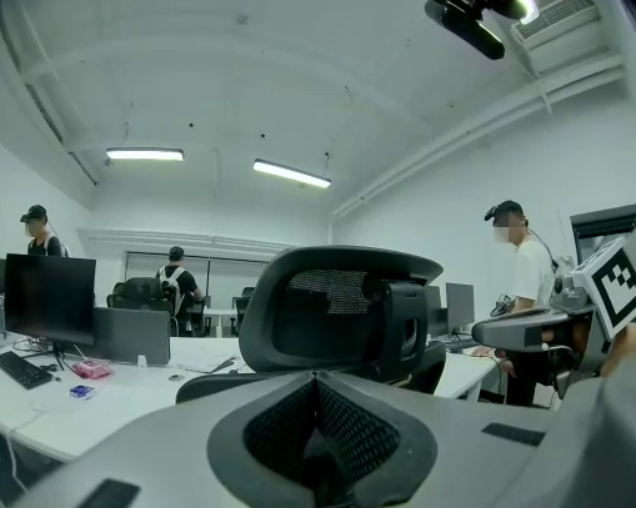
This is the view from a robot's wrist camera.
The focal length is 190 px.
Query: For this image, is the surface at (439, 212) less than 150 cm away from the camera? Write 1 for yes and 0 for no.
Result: 0
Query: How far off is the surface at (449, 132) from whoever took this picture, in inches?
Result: Roughly 74.5 in
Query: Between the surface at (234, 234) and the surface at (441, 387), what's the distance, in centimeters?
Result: Roughly 370.8 cm
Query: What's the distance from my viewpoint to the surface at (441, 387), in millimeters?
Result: Roughly 545 mm
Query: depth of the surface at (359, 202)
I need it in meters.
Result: Roughly 3.577 m
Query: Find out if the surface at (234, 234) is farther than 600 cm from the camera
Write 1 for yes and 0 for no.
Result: 0
